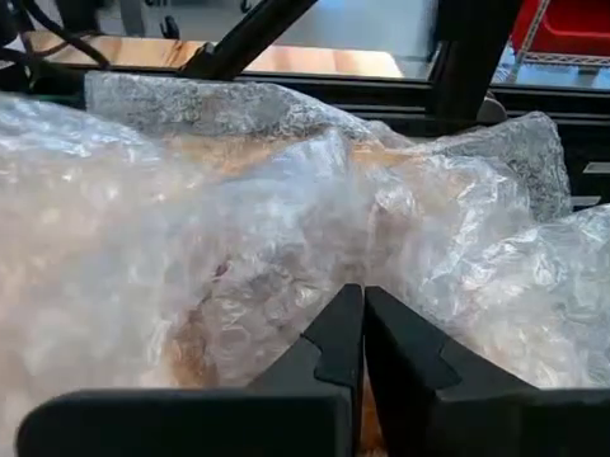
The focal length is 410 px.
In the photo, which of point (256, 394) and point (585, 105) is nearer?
point (256, 394)

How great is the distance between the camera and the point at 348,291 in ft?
0.33

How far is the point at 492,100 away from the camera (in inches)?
13.42

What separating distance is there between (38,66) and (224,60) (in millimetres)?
141

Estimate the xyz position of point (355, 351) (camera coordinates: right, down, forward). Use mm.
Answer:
(8, 20, 68)

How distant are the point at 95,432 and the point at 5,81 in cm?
36.4

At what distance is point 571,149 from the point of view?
37.1 centimetres

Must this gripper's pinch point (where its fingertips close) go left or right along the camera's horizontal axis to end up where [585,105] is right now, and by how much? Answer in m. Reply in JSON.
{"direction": "right", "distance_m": 0.261}

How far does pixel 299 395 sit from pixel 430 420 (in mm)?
32

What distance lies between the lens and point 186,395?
35 millimetres

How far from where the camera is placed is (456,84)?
1.029 feet

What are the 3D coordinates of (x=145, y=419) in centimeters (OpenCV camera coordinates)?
(-1.3, 1.6, 3.5)

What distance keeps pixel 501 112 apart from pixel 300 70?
0.647 ft

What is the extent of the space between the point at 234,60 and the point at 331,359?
0.29 m

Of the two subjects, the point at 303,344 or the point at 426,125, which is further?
the point at 426,125

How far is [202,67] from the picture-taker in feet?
1.04

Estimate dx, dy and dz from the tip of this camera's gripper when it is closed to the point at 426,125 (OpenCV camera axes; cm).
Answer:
(8.4, -10.5, 22.5)

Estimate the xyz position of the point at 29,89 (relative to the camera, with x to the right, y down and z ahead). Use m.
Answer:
(-0.212, -0.108, 0.328)

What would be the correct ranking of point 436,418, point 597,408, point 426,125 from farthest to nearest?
point 426,125 → point 436,418 → point 597,408

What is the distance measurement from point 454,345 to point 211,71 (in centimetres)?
30.0

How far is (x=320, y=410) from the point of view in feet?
0.11

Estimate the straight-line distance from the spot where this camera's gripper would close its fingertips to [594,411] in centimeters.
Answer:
7.6

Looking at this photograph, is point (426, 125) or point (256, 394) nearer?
point (256, 394)

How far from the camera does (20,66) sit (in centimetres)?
31.6

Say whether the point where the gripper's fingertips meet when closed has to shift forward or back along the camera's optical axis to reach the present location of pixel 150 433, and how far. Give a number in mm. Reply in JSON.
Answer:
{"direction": "back", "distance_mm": 73}

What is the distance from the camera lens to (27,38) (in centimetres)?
32.0

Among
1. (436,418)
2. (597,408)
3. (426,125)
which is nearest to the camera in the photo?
(597,408)
